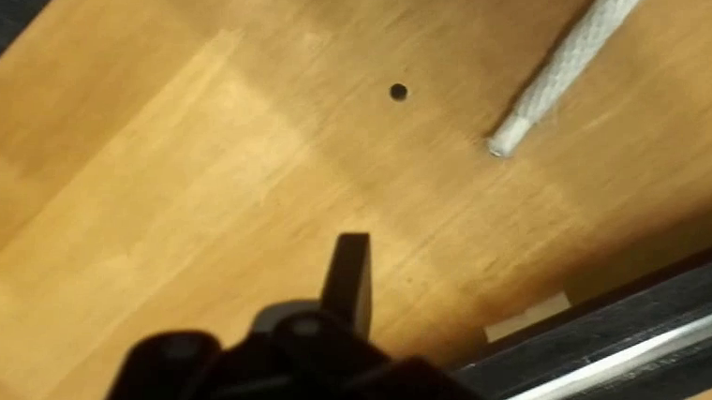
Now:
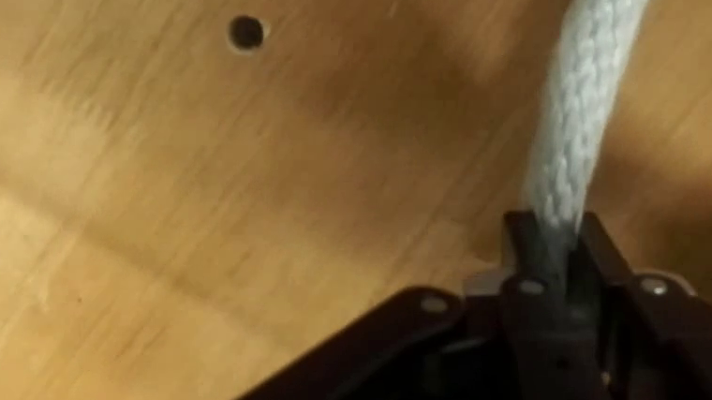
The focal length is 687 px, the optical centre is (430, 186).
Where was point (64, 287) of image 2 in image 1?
[274, 195]
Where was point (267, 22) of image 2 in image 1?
[410, 90]
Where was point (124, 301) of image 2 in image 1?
[301, 209]
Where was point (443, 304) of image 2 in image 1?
on the gripper
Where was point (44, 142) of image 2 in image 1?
[287, 122]
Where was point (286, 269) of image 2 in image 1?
[387, 212]
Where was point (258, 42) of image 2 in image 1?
[403, 98]
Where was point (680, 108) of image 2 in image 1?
[607, 176]
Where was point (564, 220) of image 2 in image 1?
moved
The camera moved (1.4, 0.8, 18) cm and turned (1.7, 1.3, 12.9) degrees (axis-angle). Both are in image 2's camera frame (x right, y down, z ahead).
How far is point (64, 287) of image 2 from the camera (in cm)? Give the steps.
In image 1: (274, 195)
Lens distortion: small
Without the rotation = (274, 195) rotated by (-1.7, -1.3, -12.9) degrees = (266, 252)
Parallax in x = 266 - 64 = 202 px
Pixels from centre = 266 - 430 = -164 px
Depth = (focal length * move right - pixels from centre * move ahead) / parallax = (687 * 1.4 - (-164) * 18) / 202 = (961.8 - (-2952)) / 202 = 3913.8 / 202 = 19.4 cm
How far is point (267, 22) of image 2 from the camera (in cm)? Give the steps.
In image 1: (410, 90)
Lens distortion: small
Without the rotation = (410, 90) rotated by (-1.7, -1.3, -12.9) degrees = (376, 119)
Parallax in x = 376 - 267 = 109 px
Pixels from centre = 376 - 430 = -54 px
Depth = (focal length * move right - pixels from centre * move ahead) / parallax = (687 * 1.4 - (-54) * 18) / 109 = (961.8 - (-972)) / 109 = 1933.8 / 109 = 17.7 cm
